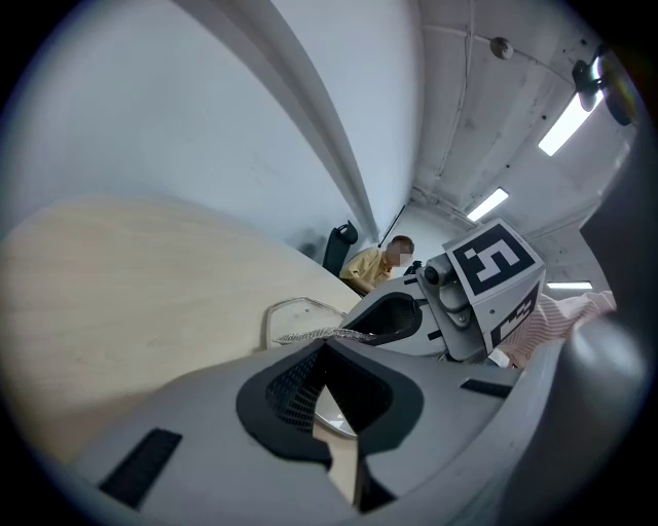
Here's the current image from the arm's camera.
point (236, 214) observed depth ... 0.743 m.
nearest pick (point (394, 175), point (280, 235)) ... Point (280, 235).
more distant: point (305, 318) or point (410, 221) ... Point (410, 221).
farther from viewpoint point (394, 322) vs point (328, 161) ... Point (328, 161).
